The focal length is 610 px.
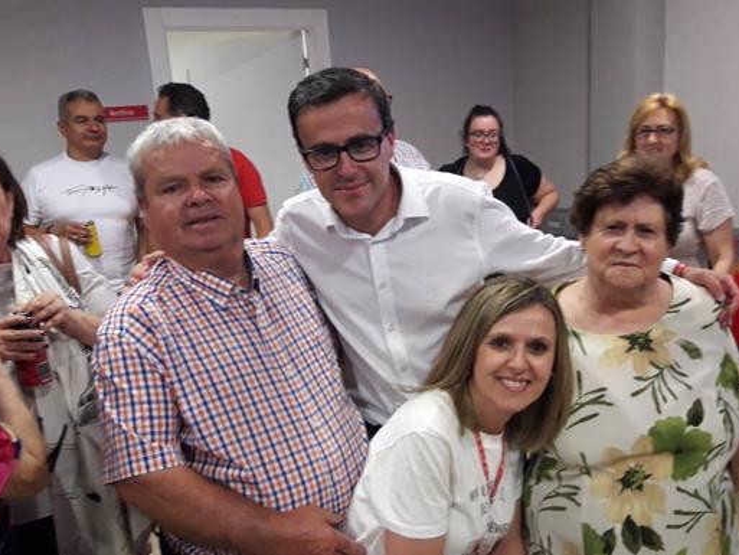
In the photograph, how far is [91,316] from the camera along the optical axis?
4.90ft

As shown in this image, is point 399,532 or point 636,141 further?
point 636,141

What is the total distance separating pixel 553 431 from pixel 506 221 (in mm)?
516

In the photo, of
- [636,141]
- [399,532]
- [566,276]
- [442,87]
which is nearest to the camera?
[399,532]

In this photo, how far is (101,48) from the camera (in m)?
3.67

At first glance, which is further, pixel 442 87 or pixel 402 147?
pixel 442 87

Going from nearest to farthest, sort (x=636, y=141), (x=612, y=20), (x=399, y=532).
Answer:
(x=399, y=532)
(x=636, y=141)
(x=612, y=20)

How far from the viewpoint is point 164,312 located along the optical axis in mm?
1217

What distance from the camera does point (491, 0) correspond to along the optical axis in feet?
16.1

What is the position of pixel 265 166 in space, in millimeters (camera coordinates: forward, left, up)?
(4988, 840, 900)

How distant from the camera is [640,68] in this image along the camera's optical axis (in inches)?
155

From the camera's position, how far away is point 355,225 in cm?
149

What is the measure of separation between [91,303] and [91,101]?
1.79 meters

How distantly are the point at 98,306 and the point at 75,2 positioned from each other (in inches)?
108

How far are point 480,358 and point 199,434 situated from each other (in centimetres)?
58

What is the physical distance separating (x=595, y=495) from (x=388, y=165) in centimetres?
87

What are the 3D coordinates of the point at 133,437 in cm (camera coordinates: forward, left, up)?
(111, 42, -29)

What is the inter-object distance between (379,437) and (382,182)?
0.57 metres

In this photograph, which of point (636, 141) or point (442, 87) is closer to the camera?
point (636, 141)

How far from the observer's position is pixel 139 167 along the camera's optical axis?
128 centimetres

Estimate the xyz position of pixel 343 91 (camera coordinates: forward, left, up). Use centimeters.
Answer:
(133, 6, 40)

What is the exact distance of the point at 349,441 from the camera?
1.33 metres

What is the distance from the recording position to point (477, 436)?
49.8 inches
